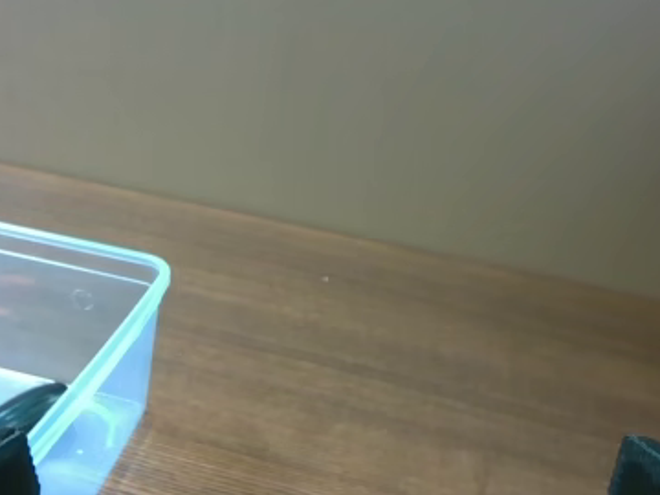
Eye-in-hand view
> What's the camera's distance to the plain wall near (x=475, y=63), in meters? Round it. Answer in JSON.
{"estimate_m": 0.56}
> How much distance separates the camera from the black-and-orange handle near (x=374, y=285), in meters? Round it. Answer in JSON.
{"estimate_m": null}
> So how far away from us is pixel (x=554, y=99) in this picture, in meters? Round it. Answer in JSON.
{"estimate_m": 0.56}
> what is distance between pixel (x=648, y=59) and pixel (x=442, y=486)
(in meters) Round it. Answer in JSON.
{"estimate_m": 0.42}
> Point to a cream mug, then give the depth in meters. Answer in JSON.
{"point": null, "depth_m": null}
